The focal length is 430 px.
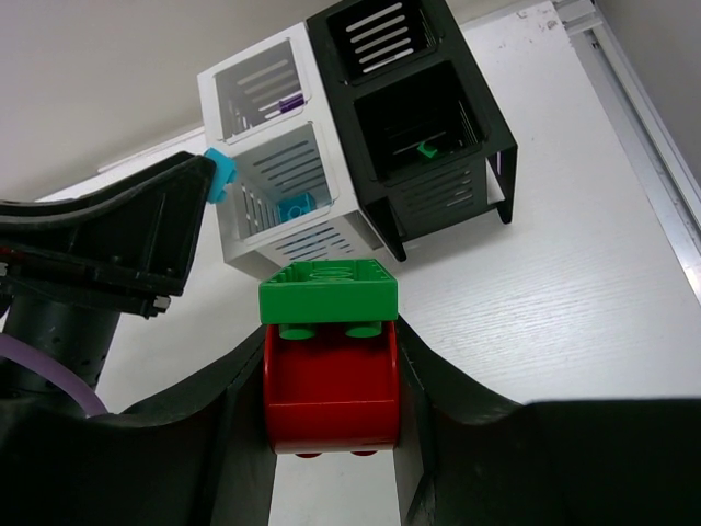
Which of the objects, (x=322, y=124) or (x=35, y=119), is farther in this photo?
(x=35, y=119)

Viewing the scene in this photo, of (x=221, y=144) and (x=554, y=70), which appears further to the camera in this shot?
(x=554, y=70)

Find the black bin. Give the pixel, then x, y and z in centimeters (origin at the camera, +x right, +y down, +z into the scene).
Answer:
(500, 133), at (9.5, -8.6, 27.8)

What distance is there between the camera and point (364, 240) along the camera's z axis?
0.366 metres

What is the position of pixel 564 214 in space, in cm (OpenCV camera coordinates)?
(18.6, -4.6, 37.9)

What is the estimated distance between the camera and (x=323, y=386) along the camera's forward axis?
10.4 centimetres

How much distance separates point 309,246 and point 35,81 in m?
0.385

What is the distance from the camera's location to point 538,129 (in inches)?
16.13

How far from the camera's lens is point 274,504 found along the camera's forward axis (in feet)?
1.247

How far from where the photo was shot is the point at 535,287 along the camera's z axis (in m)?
0.368

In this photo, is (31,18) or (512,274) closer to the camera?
(512,274)

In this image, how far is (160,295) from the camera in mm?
255

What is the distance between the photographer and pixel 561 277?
364mm

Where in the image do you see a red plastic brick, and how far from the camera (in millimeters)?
(328,395), 104 millimeters

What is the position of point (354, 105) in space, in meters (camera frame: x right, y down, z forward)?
(0.001, -0.120, 0.324)

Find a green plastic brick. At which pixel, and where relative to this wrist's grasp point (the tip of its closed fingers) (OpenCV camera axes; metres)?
(326, 289), offset (-0.001, -0.014, -0.049)

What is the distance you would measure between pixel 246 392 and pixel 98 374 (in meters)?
0.225

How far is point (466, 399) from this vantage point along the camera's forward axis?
0.245 feet

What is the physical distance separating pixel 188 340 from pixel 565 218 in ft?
1.273

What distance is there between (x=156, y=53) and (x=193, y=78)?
0.160 feet
